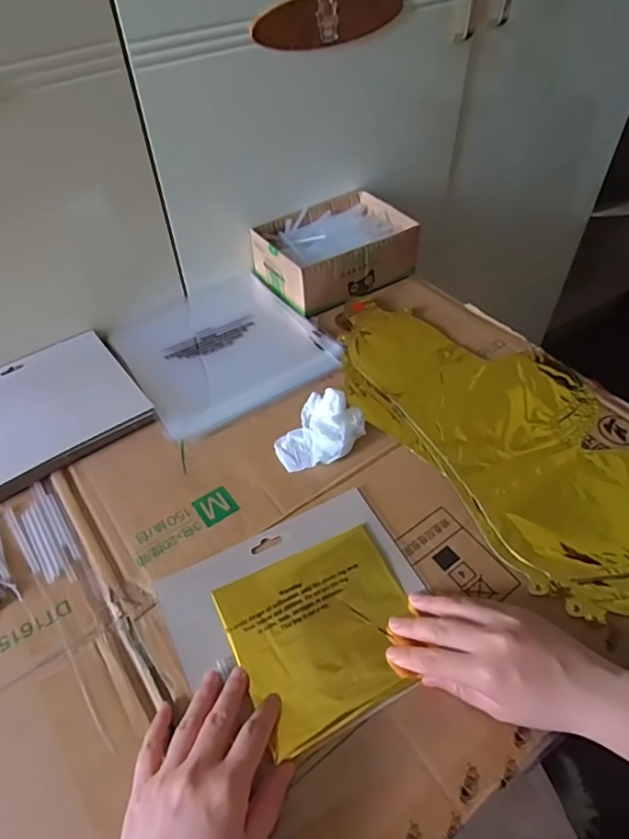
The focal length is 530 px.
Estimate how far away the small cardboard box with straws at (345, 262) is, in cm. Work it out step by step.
Edges: (261, 281), (415, 220)
Actual size ≈ 21.6 cm
Apparent size = sqrt((415 - 261)^2 + (281 - 220)^2) = 166 px
Depth = focal length * actual size / apparent size = 530 * 21.6 / 166 = 69.0 cm
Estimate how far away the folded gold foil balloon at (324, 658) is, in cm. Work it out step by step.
Edges: (239, 666), (405, 591)
Actual size ≈ 14.0 cm
Apparent size = sqrt((405 - 239)^2 + (666 - 591)^2) = 182 px
Depth = focal length * actual size / apparent size = 530 * 14.0 / 182 = 40.8 cm
